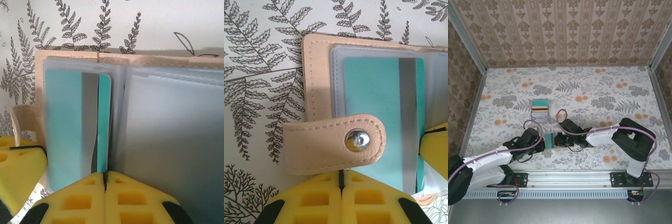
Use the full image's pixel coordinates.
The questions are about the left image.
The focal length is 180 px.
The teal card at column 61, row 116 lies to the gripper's left.
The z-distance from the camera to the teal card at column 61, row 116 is 11.0 cm.
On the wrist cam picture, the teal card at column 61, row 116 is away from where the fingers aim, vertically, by 2.2 cm up.
